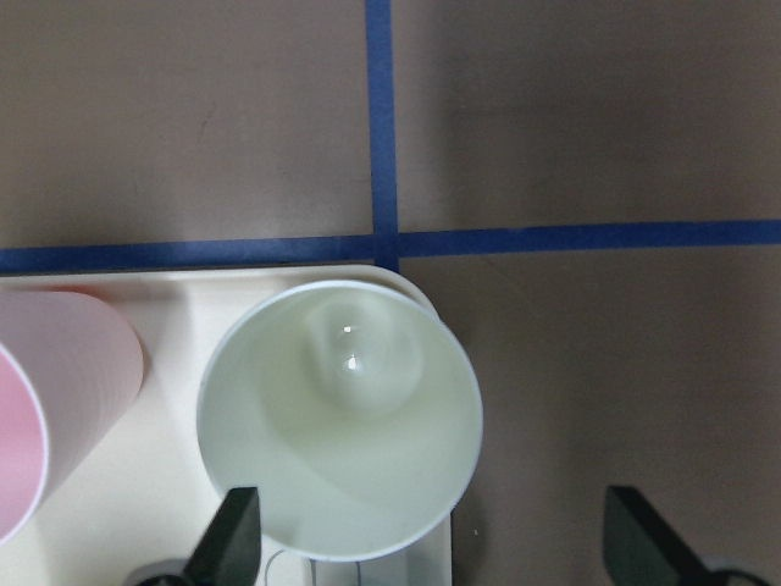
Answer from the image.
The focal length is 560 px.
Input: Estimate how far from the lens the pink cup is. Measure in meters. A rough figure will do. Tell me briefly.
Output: Around 0.17 metres.
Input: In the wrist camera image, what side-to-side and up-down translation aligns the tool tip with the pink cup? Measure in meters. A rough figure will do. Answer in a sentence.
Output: Go 0.11 metres left and 0.04 metres up.
